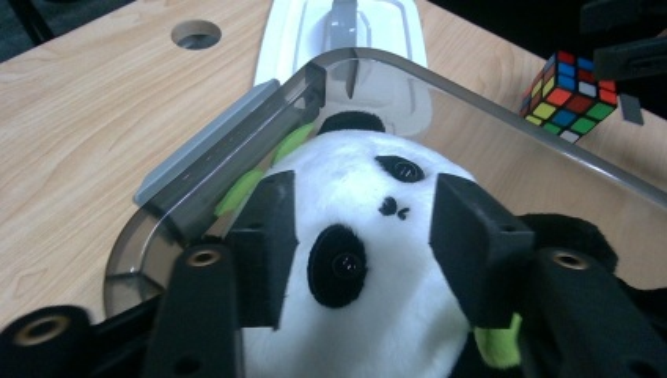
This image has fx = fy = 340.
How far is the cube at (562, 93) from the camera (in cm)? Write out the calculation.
Physical span ≈ 6.8 cm
Edge pixels: (538, 75), (599, 120)
Span in the image = sqrt((599 - 538)^2 + (120 - 75)^2) = 76 px
Depth = focal length * physical span / span in the image = 340 * 6.8 / 76 = 30.4 cm
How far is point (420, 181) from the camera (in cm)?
13.9
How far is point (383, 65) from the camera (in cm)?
16.8
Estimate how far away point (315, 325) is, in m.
0.113
